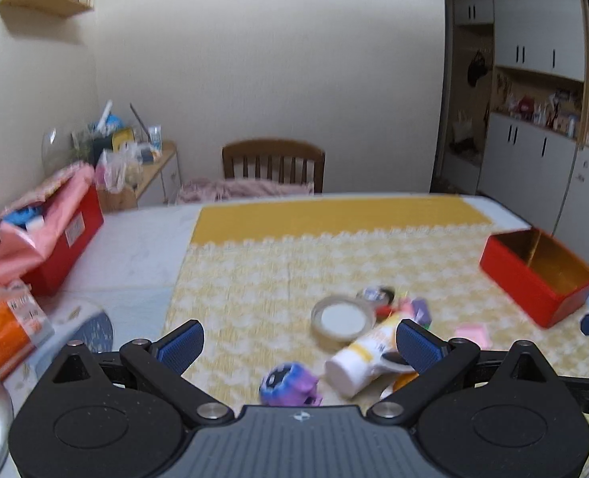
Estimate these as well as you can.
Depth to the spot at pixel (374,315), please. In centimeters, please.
It's roughly 33.6 centimeters from the lens.

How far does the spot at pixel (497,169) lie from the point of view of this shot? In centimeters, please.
I'd say 218.4 centimeters.

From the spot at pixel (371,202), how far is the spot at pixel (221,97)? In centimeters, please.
My estimate is 83.9 centimeters.

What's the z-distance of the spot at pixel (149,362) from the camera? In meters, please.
I'd estimate 0.079 meters.

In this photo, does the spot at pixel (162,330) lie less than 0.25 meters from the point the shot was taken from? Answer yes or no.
no

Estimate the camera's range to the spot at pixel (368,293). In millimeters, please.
Roughly 383 millimeters from the viewpoint.

